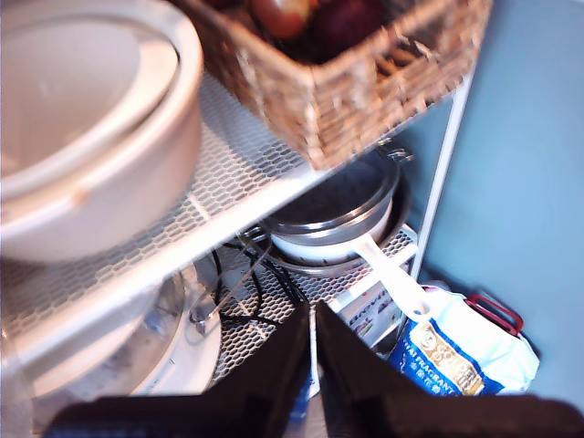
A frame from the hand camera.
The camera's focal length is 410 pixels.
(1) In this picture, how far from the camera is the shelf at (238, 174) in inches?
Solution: about 14.9 inches
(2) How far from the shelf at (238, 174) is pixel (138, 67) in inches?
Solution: about 4.7 inches
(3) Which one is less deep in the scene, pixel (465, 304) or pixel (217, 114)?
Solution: pixel (217, 114)
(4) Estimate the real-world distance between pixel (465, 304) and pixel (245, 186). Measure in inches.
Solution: about 20.8 inches
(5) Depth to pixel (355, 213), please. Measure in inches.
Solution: about 20.3 inches
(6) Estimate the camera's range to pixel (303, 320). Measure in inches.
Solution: about 4.5 inches
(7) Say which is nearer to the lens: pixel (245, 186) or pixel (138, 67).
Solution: pixel (138, 67)
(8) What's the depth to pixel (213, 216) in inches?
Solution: about 14.0 inches
